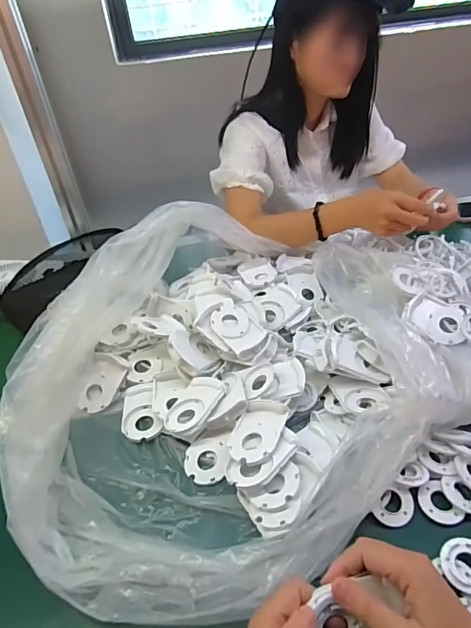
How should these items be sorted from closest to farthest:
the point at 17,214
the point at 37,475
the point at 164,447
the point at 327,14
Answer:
1. the point at 37,475
2. the point at 164,447
3. the point at 327,14
4. the point at 17,214

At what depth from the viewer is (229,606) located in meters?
0.370

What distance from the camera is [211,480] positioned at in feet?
1.570

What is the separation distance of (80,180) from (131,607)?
1.676 m

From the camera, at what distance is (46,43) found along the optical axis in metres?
1.384

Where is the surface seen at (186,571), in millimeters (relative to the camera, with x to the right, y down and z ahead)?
(-44, 229, 388)

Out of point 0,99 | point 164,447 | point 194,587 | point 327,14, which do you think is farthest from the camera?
point 0,99

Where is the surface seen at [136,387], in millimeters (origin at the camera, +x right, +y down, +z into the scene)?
(-134, 99, 583)

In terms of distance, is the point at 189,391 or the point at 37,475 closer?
the point at 37,475

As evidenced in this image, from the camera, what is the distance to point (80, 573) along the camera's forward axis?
1.312 feet

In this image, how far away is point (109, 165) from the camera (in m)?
1.695

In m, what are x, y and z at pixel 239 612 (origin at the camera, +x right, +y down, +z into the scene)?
(0.003, 0.252, 0.368)

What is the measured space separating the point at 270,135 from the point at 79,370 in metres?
0.642

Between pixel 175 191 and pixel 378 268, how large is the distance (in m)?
1.333

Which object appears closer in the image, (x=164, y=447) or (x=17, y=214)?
(x=164, y=447)

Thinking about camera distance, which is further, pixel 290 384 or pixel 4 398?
pixel 290 384

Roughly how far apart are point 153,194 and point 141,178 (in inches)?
3.36

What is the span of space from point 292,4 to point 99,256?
0.612 m

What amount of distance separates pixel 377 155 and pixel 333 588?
0.922 meters

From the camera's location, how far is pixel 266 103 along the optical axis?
35.84 inches

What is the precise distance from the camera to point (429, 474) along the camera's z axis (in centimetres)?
44.5

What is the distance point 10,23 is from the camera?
0.679 metres

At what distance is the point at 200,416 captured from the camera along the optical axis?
512 millimetres
